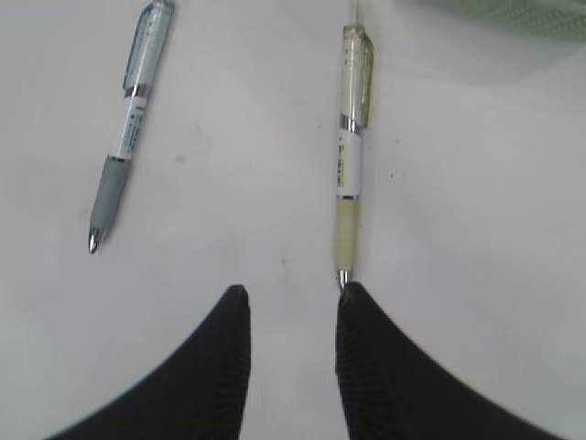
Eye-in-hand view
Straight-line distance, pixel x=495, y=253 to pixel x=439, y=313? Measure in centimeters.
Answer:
approximately 4.4cm
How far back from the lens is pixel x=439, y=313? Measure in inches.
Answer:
approximately 9.6in
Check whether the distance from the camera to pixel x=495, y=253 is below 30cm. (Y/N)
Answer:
Y
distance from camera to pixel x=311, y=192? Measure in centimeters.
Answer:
approximately 24.3cm
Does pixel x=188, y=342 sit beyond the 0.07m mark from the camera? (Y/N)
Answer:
Y
